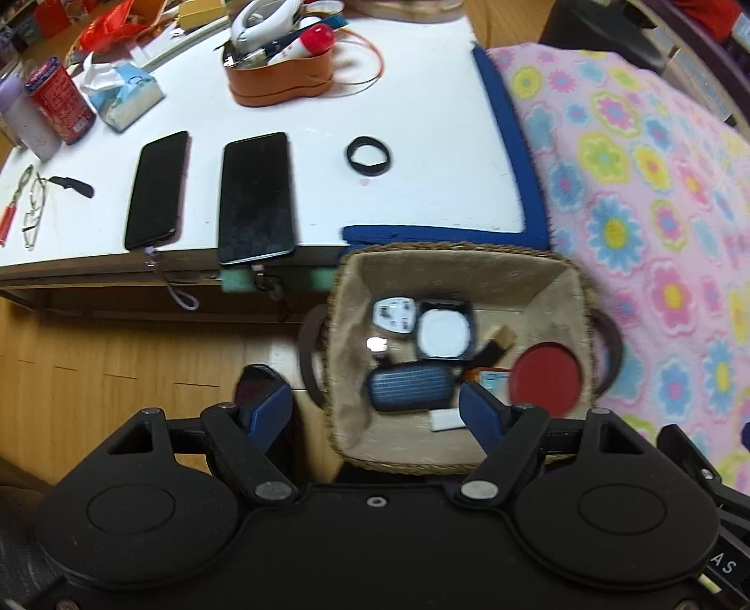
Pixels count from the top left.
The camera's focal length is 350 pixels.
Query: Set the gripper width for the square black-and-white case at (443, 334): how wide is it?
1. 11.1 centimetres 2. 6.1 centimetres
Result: 2.
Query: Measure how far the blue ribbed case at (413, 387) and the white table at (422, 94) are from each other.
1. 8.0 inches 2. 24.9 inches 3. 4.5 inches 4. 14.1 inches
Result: 4.
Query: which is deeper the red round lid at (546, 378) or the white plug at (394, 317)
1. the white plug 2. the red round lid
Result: 1.
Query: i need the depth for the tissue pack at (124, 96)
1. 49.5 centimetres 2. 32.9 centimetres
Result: 2.
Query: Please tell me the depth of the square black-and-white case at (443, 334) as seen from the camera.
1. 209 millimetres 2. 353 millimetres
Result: 2.
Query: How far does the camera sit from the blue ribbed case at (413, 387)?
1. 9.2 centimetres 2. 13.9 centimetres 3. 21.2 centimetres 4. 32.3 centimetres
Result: 4.
